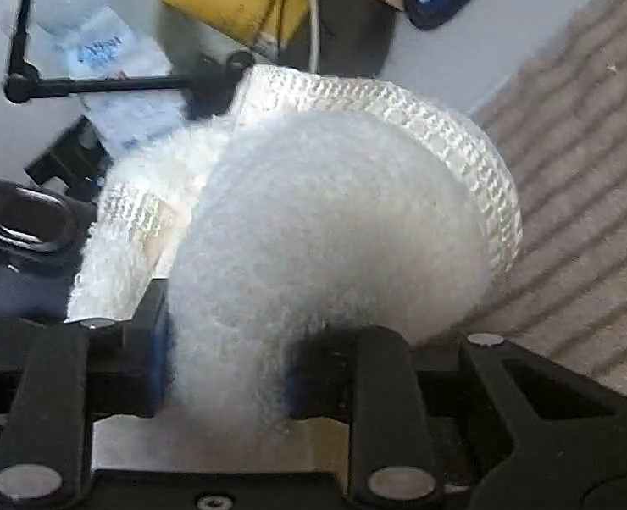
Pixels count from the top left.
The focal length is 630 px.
- Of pixel (599, 416) and pixel (615, 347), which has the smaller depth?
= pixel (599, 416)
- I want to know how far pixel (152, 68) is from the camera. Measure in mm. No need to be exact.
= 513
- How far off is pixel (323, 241) from pixel (615, 347)? Measure in mm. No need to be exact.
= 151
- depth of pixel (179, 374)
Measure in mm. No need to be exact.
= 106
